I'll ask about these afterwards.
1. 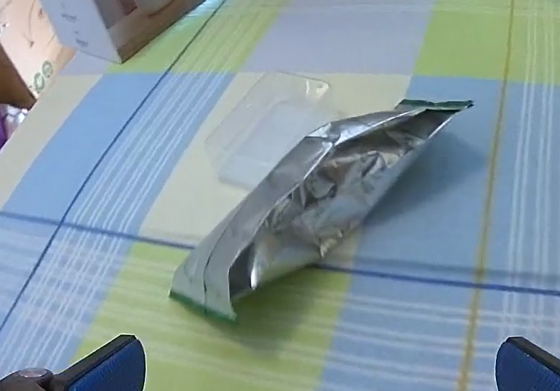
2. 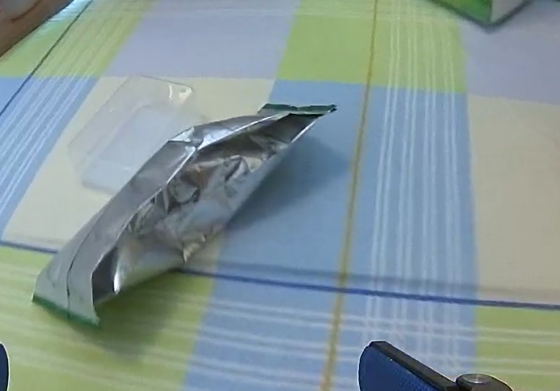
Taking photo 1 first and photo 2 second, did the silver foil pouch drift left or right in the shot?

left

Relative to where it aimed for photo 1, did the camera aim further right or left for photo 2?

right

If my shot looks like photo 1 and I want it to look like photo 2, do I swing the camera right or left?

right

